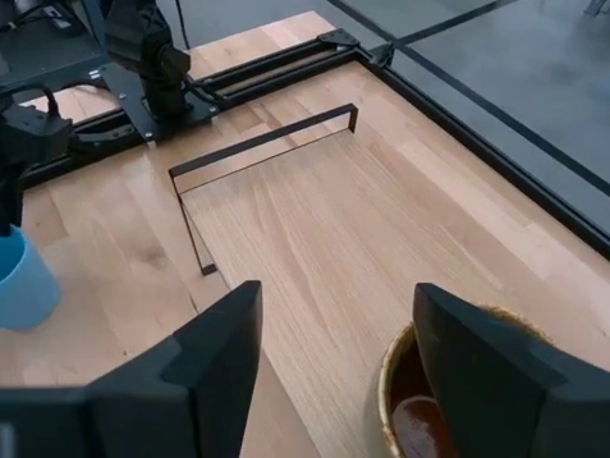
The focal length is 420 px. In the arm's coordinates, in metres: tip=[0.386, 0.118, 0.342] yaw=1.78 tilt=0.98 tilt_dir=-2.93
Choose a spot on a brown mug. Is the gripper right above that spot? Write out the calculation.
Brown mug: pixel (411, 384)
Where the gripper would land: (325, 436)
Offset right in the picture ≈ 0.057 m
Offset up in the picture ≈ 0.028 m
Picture right, in the arm's axes = (cos(yaw), sin(yaw)) = (cos(1.78), sin(1.78)) = (-0.208, 0.978)
Picture up, in the arm's axes = (-sin(yaw), cos(yaw)) = (-0.978, -0.208)
Move = offset right × picture right + offset up × picture up = 0.057 × (-0.208, 0.978) + 0.028 × (-0.978, -0.208) = (-0.039, 0.050) m
Target = tip + move = (0.386, 0.118) + (-0.039, 0.050) = (0.347, 0.168) m
Length of the move = √((-0.039)² + 0.050²) = 0.063 m
Lined up (within 0.02 m)? 0.063 ≥ 0.02, so no
